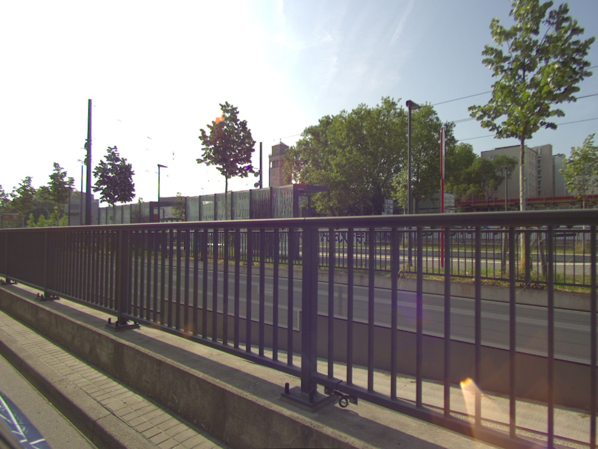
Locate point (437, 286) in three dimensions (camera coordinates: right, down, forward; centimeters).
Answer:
(271, 117, 727)

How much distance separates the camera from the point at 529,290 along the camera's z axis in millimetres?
6255

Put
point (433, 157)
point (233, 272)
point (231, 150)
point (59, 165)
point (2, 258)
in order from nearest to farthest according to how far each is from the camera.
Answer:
point (2, 258), point (233, 272), point (231, 150), point (59, 165), point (433, 157)

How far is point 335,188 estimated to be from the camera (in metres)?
46.9

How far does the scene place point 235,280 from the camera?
11356 millimetres

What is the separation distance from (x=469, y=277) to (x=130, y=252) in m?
5.97

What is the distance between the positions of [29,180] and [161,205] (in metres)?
22.2

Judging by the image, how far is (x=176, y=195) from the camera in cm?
4585

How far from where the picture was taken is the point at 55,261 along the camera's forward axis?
510cm

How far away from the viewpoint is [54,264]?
508cm

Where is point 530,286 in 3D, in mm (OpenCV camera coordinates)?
(3979, 1038, 6368)

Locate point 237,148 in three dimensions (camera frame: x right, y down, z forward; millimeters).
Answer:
(-2222, -2663, 13438)

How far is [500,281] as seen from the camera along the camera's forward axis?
22.7 feet

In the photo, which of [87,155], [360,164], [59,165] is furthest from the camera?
[360,164]

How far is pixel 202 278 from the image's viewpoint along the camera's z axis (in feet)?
41.0

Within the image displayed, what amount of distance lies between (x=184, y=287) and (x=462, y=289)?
9.48m

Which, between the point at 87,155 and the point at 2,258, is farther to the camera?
the point at 87,155

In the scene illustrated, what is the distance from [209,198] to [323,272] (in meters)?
9.30

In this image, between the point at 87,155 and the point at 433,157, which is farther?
the point at 433,157

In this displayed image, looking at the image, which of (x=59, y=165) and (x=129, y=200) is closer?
(x=129, y=200)

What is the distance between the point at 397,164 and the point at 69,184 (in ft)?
121

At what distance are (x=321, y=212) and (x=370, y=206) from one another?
61.3 metres

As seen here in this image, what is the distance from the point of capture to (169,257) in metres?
13.7
